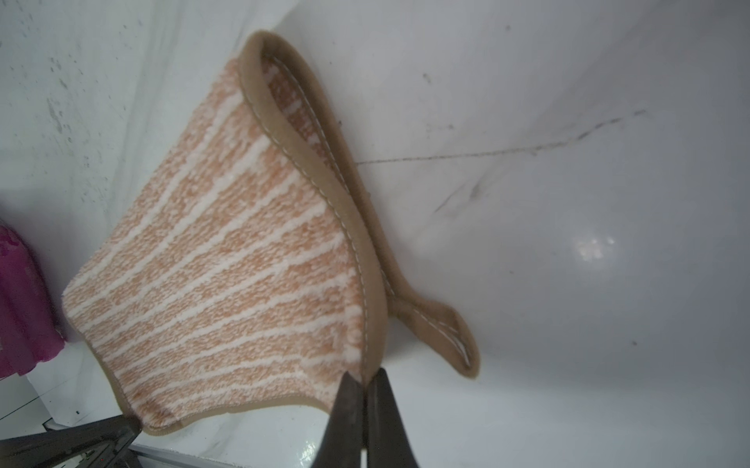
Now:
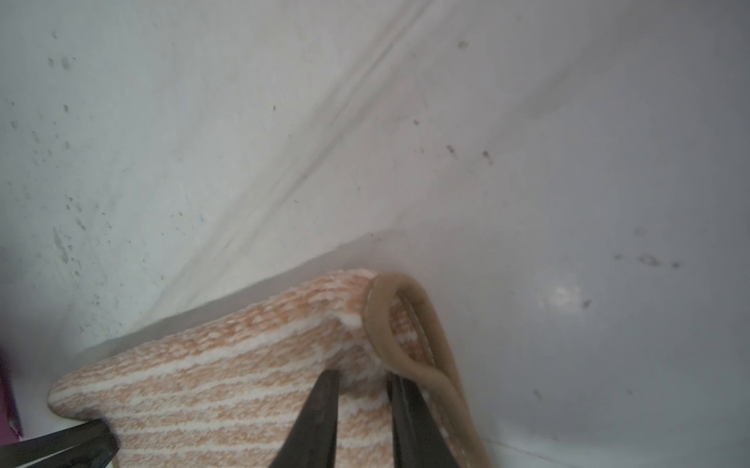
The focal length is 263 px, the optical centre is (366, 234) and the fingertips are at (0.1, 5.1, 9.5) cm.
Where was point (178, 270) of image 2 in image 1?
[133, 93]
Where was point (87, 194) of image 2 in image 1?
[61, 47]
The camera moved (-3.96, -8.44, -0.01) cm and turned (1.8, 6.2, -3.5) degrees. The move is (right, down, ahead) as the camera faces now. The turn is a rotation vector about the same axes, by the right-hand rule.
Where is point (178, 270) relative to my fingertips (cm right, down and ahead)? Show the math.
Same point in image 1: (133, 93)
Lens distortion: small
With the camera's turn undone = (133, 93) rotated by (-1.8, -6.2, 3.5) degrees = (92, 73)
Shift in y = 73 - 270 = -197 px
Pixels from centre = 73 - 234 = -161 px
Depth = (focal length * move down - pixels from centre * move ahead) / shift = (263 * (-8.44) - (-161) * (-0.01)) / (-197) = (-2219.72 - 1.61) / (-197) = -2221.33 / (-197) = 11.3 cm
Right of the camera = (x - centre x) * depth / focal length = (178 - 366) * 11.3 / 263 = -8.1 cm
Down from the camera = (y - centre y) * depth / focal length = (270 - 234) * 11.3 / 263 = 1.5 cm
From the fingertips = (right, down, depth) - fingertips = (-8.1, 1.5, 11.3) - (0.1, 5.1, 9.5) = (-8.2, -3.6, 1.8) cm
If I closed now, would that point be between the fingertips? no
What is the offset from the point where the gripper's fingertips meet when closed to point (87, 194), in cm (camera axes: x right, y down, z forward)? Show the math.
Same point in image 1: (61, 47)
Lens distortion: small
With the camera's turn undone = (61, 47) rotated by (-1.8, -6.2, 3.5) degrees = (8, 12)
Shift in y = 12 - 194 = -182 px
Pixels from centre = 12 - 234 = -222 px
Depth = (focal length * move down - pixels from centre * move ahead) / shift = (263 * (-8.44) - (-222) * (-0.01)) / (-182) = (-2219.72 - 2.22) / (-182) = -2221.94 / (-182) = 12.2 cm
Right of the camera: about -13.0 cm
Down from the camera: about -1.7 cm
From the fingertips = (right, down, depth) - fingertips = (-13.0, -1.7, 12.2) - (0.1, 5.1, 9.5) = (-13.1, -6.8, 2.7) cm
If I closed now, would that point be between the fingertips? no
